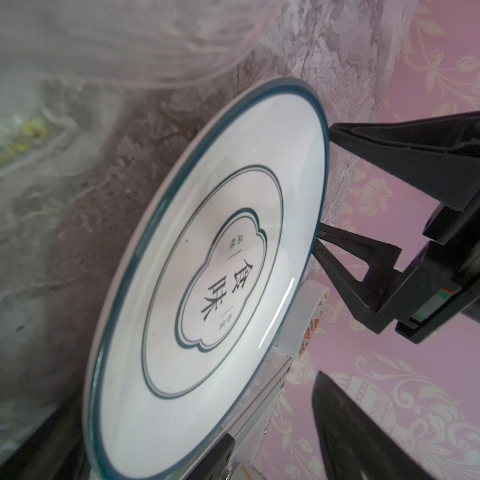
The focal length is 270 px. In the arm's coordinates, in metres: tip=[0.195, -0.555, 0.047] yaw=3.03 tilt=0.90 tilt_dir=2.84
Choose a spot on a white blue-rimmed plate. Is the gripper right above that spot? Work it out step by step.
White blue-rimmed plate: at (209, 272)
Where the gripper would land: (156, 348)
Offset right in the image ≈ 0.035 m
Offset up in the image ≈ 0.012 m
Image right, in the arm's axes = (cos(yaw), sin(yaw)) = (cos(3.03), sin(3.03)) = (-0.994, 0.111)
Image up, in the arm's axes = (-sin(yaw), cos(yaw)) = (-0.111, -0.994)
Move = offset right × image right + offset up × image up = 0.035 × (-0.994, 0.111) + 0.012 × (-0.111, -0.994) = (-0.036, -0.008) m
Goal = tip + move = (0.195, -0.555) + (-0.036, -0.008) = (0.159, -0.563) m
Distance to move = √((-0.036)² + (-0.008)²) = 0.037 m
Lined up (within 0.02 m)? 0.037 ≥ 0.02, so no
